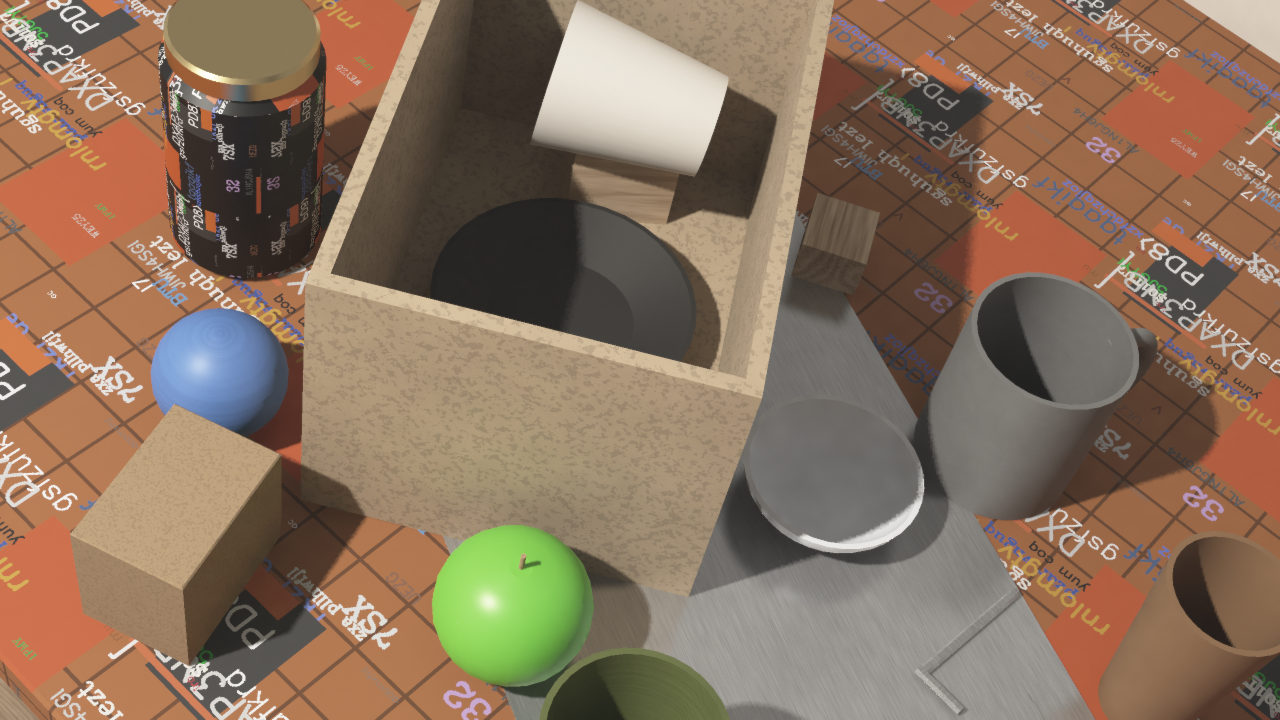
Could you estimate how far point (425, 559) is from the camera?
2.863ft

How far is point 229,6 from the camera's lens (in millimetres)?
873

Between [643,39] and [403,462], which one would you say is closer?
[403,462]

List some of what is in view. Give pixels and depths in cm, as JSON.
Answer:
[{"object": "cup", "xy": [1177, 651], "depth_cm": 80.6}, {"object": "ball", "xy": [221, 369], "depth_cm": 84.6}]

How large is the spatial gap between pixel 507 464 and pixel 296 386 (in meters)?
0.158

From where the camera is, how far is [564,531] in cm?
85.8

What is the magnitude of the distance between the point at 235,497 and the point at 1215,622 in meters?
0.472

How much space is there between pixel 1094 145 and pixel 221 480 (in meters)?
0.622

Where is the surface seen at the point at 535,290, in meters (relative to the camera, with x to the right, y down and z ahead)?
(-0.058, -0.038, 0.973)

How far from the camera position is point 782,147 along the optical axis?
2.949 feet

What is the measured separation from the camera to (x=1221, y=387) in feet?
3.377

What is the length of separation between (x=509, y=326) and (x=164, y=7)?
0.448 metres

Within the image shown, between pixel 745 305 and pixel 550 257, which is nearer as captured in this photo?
pixel 745 305

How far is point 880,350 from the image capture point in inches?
39.51

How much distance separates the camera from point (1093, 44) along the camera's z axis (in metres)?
1.201

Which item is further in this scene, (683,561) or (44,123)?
(44,123)

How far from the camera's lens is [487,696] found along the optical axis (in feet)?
2.734

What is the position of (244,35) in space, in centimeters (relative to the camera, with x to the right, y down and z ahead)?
(-19.3, -15.9, 86.2)
